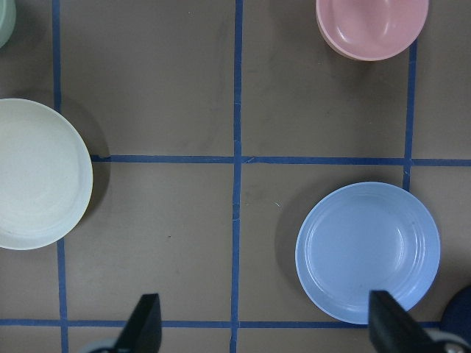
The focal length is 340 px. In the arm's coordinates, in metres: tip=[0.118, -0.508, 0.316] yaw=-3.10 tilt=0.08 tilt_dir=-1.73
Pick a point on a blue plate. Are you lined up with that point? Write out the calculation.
Blue plate: pixel (369, 238)
Where the gripper would land: (242, 211)
Offset right in the picture: about 0.177 m
Offset up in the picture: about -0.044 m
Picture right, in the arm's axes = (cos(yaw), sin(yaw)) = (cos(-3.10), sin(-3.10)) = (-0.999, -0.042)
Picture up, in the arm's axes = (-sin(yaw), cos(yaw)) = (0.042, -0.999)
Move = offset right * picture right + offset up * picture up = 0.177 * (-0.999, -0.042) + (-0.044) * (0.042, -0.999) = (-0.179, 0.037) m
Goal = tip + move = (0.118, -0.508) + (-0.179, 0.037) = (-0.061, -0.471) m
Length of the move = sqrt((-0.179)^2 + 0.037^2) = 0.183 m
Lined up (within 0.02 m)? 0.183 >= 0.02, so no
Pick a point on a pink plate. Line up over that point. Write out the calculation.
Pink plate: pixel (363, 29)
Where the gripper would land: (242, 211)
Offset right in the picture: about 0.166 m
Offset up in the picture: about 0.240 m
Picture right, in the arm's axes = (cos(yaw), sin(yaw)) = (cos(-3.10), sin(-3.10)) = (-0.999, -0.042)
Picture up, in the arm's axes = (-sin(yaw), cos(yaw)) = (0.042, -0.999)
Move = offset right * picture right + offset up * picture up = 0.166 * (-0.999, -0.042) + 0.240 * (0.042, -0.999) = (-0.156, -0.247) m
Goal = tip + move = (0.118, -0.508) + (-0.156, -0.247) = (-0.038, -0.755) m
Length of the move = sqrt((-0.156)^2 + (-0.247)^2) = 0.292 m
Lined up before the move (within 0.02 m)? 0.292 >= 0.02, so no
